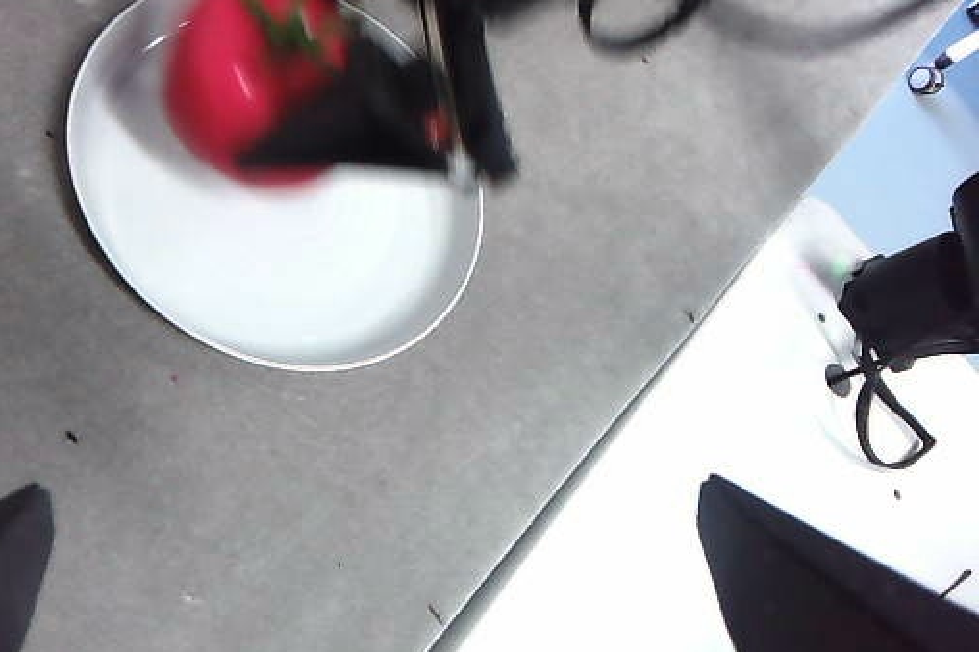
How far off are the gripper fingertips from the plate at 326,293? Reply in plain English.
The distance separating the plate at 326,293 from the fingertips is 259 mm.
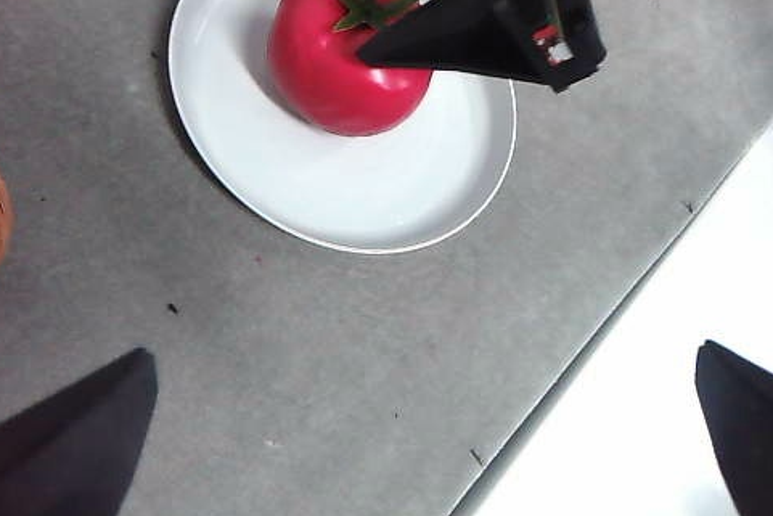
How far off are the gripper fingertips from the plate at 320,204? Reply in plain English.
The distance separating the plate at 320,204 from the fingertips is 245 mm.
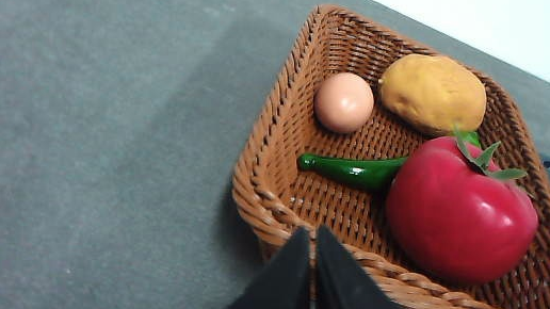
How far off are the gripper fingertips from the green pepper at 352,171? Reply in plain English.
The distance separating the green pepper at 352,171 from the fingertips is 188 mm.
